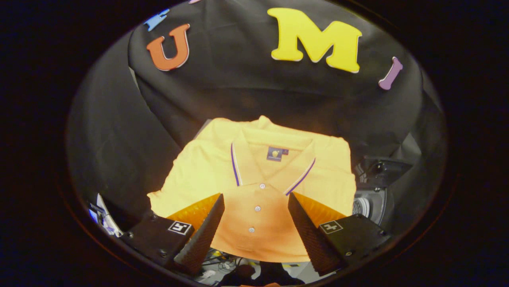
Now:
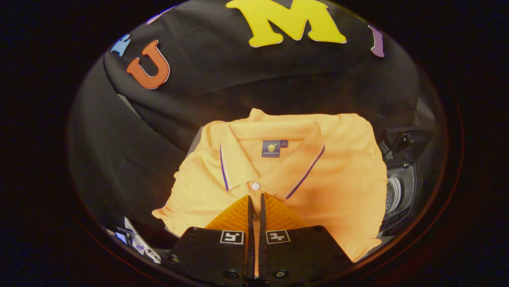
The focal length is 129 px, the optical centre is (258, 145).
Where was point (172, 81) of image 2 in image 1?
[185, 69]
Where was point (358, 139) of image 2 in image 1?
[339, 160]
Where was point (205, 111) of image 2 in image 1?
[207, 104]
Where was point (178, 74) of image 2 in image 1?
[194, 63]
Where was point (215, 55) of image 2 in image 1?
[236, 55]
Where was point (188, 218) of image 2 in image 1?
[184, 200]
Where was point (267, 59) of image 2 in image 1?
[280, 72]
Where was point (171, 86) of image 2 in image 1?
[182, 73]
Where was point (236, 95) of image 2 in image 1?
[239, 96]
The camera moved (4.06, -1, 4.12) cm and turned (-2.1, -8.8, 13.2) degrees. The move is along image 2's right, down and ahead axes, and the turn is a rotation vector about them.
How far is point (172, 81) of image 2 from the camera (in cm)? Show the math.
Same point in image 1: (185, 69)
Lens distortion: too large to triangulate
Depth ≈ 44.3 cm
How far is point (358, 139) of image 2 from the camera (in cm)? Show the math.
Same point in image 1: (339, 160)
Lens distortion: too large to triangulate
Depth ≈ 15.5 cm
